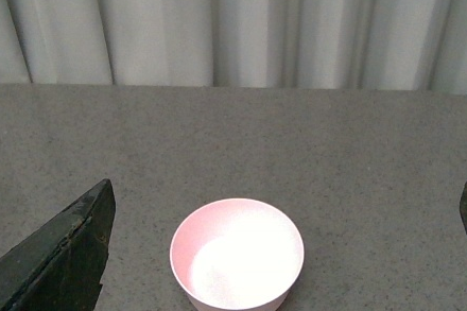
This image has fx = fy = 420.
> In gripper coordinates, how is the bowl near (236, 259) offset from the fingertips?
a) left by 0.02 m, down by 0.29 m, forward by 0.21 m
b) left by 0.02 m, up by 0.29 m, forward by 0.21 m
a)
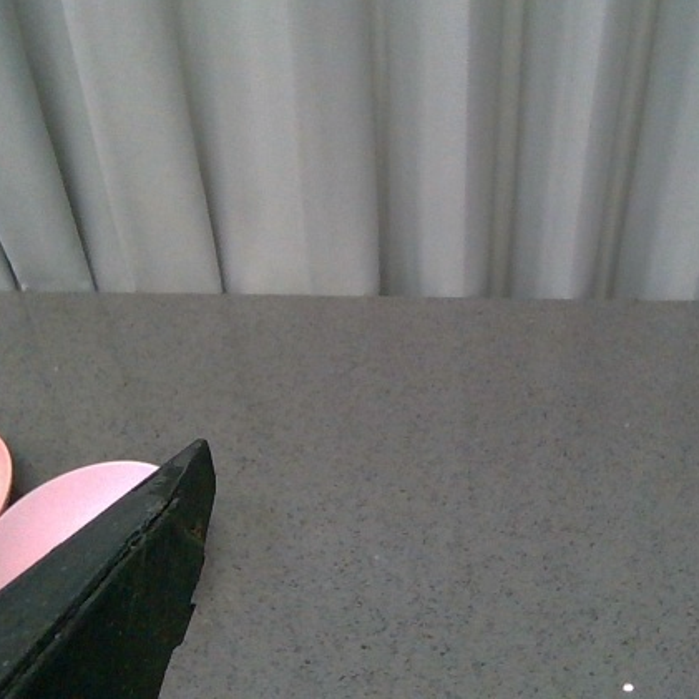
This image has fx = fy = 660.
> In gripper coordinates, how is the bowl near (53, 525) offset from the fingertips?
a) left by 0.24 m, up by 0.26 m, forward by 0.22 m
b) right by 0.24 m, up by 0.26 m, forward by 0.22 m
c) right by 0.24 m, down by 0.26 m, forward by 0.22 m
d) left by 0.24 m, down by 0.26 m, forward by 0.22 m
d)
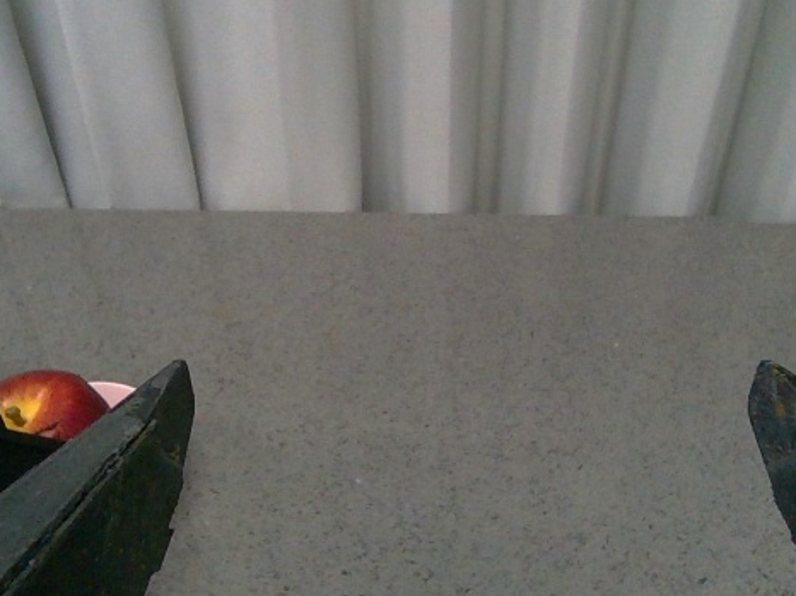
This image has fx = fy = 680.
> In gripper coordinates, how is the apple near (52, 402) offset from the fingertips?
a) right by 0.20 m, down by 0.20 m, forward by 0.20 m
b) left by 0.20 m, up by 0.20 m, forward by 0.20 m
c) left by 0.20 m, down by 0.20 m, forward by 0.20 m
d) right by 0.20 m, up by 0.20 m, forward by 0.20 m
c)
